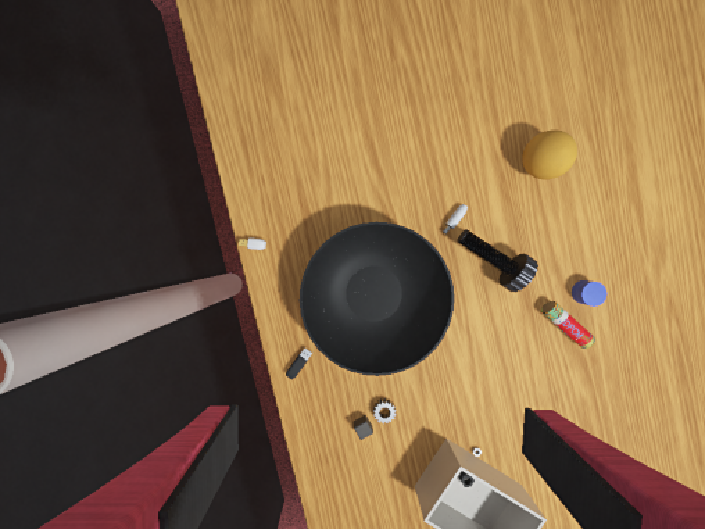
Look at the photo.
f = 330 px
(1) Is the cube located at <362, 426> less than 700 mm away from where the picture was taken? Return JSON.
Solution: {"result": true}
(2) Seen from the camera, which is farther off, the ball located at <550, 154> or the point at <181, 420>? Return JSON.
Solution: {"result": "point at <181, 420>"}
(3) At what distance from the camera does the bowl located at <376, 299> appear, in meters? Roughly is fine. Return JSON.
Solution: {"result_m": 0.43}
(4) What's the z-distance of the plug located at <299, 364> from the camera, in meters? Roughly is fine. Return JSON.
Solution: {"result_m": 0.43}
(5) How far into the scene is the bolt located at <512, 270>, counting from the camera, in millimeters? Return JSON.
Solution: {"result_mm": 401}
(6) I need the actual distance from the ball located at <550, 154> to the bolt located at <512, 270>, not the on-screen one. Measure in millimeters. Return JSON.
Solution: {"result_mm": 136}
